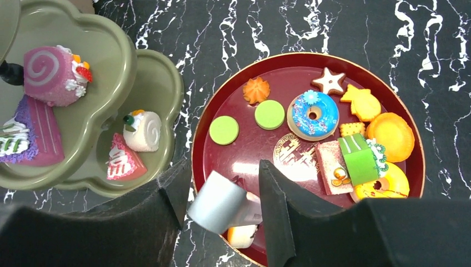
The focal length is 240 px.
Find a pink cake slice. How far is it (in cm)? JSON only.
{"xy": [43, 154], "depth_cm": 23.5}
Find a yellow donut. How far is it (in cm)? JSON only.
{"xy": [393, 188], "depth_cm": 28.8}
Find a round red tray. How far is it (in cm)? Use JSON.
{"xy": [288, 69], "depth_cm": 37.5}
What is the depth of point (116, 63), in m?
0.271
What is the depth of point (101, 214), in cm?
6.6
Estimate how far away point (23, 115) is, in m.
0.239
